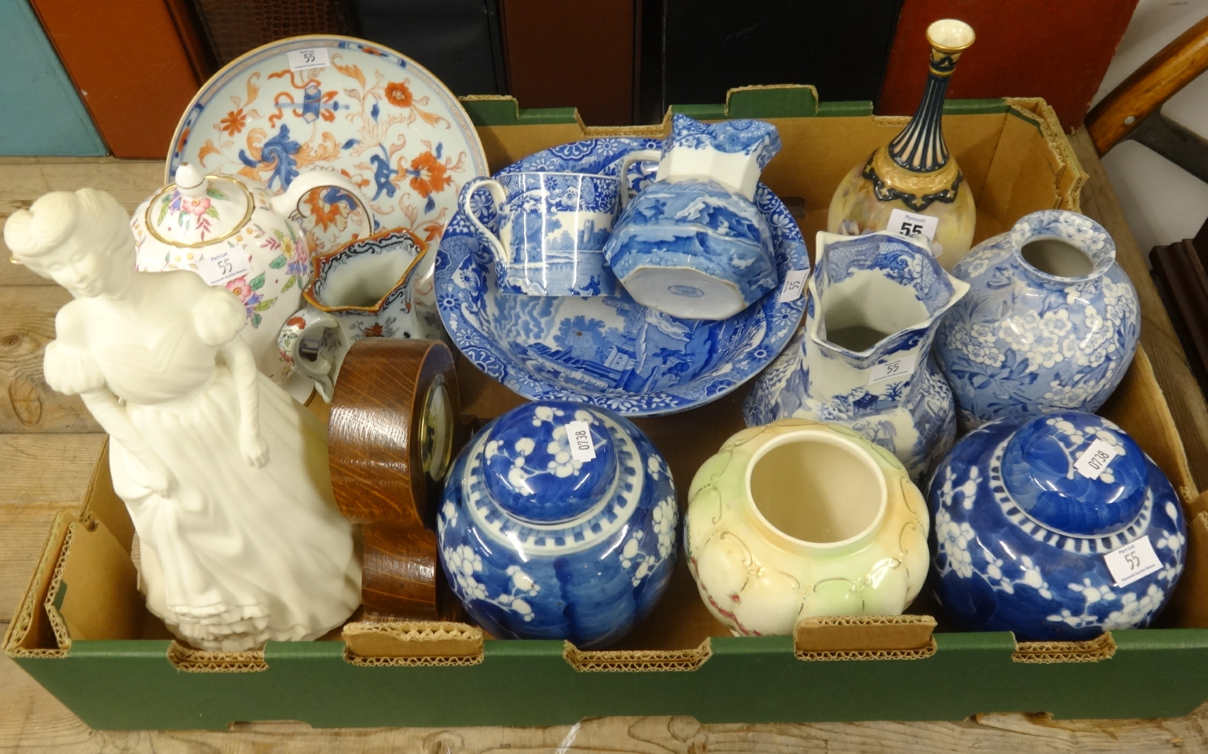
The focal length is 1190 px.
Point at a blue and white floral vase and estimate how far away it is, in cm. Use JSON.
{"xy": [1053, 529], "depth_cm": 68.3}
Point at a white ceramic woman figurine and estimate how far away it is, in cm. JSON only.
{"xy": [193, 435], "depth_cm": 65.1}
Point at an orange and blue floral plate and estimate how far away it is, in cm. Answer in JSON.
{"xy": [336, 134], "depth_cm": 95.0}
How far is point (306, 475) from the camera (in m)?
0.722
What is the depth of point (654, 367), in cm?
86.9
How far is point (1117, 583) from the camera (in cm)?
68.1
